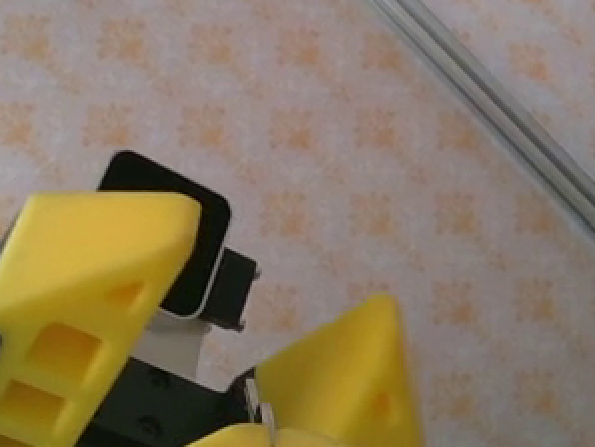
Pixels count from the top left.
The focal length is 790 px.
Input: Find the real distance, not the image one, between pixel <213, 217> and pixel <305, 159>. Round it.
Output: 58 cm
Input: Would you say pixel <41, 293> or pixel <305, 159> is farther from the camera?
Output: Pixel <305, 159>
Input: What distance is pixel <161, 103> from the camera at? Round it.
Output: 80 cm
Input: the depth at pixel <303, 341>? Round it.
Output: 18 cm
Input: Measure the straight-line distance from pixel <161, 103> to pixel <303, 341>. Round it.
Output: 65 cm
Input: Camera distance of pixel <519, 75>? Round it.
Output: 83 cm
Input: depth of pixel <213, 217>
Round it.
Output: 24 cm
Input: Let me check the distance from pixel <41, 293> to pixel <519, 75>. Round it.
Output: 78 cm
